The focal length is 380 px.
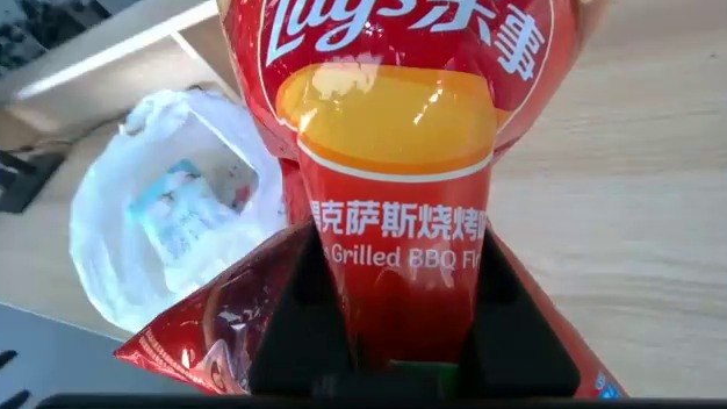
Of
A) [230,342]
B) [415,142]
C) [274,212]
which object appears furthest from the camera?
[274,212]

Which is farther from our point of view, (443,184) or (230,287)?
(230,287)

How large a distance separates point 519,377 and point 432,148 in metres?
0.04

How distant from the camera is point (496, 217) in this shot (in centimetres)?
35.9

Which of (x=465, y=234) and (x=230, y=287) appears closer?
(x=465, y=234)

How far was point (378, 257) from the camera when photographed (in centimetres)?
7.5

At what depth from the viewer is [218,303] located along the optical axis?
117 mm

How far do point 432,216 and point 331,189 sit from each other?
0.02 m

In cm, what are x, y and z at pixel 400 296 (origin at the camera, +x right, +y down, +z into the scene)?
(0.7, 1.9, 7.6)

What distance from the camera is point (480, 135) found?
70 mm

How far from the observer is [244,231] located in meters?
0.37

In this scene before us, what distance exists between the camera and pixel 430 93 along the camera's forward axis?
0.07m

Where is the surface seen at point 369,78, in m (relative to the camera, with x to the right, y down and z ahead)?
(0.001, -0.024, 0.071)

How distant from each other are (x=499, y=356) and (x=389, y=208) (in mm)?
35

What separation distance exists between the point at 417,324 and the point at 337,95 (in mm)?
49

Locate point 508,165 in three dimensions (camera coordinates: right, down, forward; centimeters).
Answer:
(14.9, -4.0, 38.7)

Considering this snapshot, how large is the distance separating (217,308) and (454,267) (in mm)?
77

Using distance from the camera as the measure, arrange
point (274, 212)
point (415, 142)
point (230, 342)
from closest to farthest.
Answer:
point (415, 142)
point (230, 342)
point (274, 212)

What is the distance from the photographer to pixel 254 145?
41.5cm

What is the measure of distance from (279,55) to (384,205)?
0.04m

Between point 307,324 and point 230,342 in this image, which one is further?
point 230,342

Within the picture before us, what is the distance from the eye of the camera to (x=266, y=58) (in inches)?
3.16

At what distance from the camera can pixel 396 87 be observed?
0.07m
